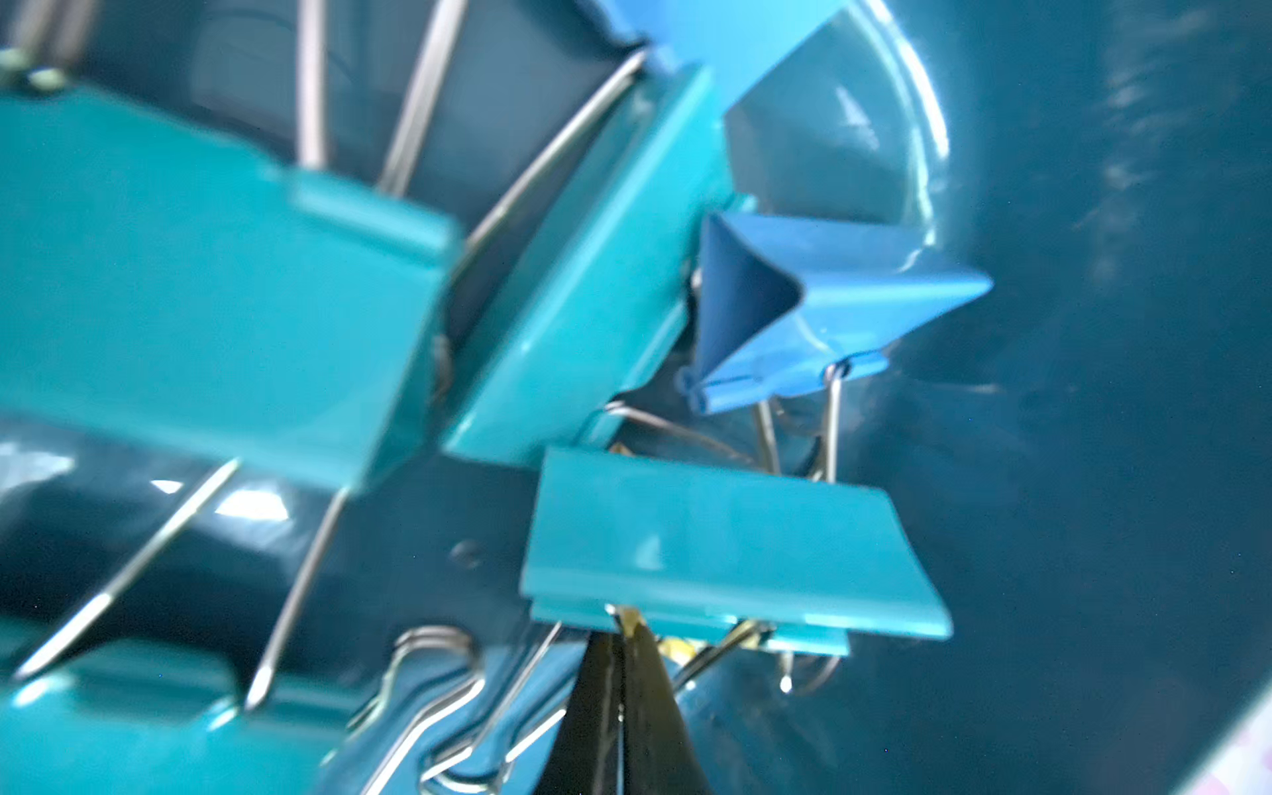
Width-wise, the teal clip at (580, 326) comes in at 2.7 centimeters.
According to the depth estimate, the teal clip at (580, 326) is 6.5 centimeters from the camera.
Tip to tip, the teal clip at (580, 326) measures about 5.7 centimeters.
